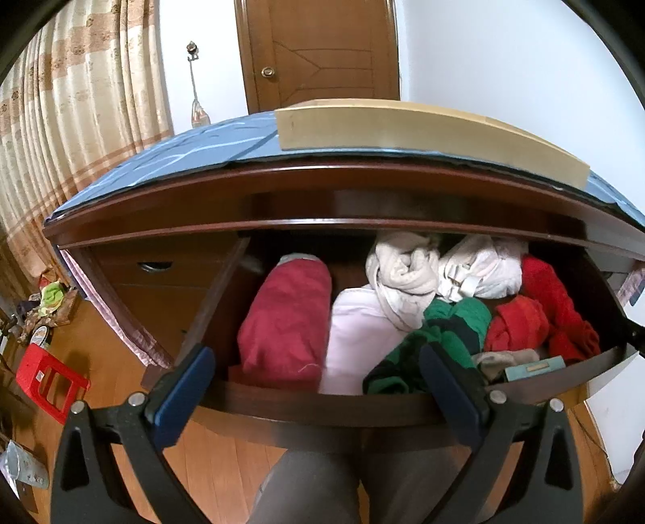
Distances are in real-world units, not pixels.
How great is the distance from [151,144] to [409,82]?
1.56m

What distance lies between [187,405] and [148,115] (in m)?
1.41

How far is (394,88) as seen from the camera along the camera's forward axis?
1.19 metres

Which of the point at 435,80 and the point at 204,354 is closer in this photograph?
the point at 204,354

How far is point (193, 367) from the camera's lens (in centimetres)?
8.9

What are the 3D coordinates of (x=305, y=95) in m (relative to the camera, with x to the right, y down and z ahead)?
(-0.064, -1.033, 1.142)

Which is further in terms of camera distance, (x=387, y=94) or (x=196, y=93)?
(x=387, y=94)

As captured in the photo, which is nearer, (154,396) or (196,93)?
(154,396)

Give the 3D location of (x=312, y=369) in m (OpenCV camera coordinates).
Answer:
(-0.003, 0.065, 0.163)

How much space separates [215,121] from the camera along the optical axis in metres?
1.11

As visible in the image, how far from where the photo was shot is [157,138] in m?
0.96

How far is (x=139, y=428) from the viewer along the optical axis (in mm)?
48

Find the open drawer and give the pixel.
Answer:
(322, 407)

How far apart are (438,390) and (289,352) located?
0.11 meters

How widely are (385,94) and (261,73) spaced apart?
0.78m

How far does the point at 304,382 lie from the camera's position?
15.7 centimetres

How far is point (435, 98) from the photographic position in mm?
981

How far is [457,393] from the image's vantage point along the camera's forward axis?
70 millimetres
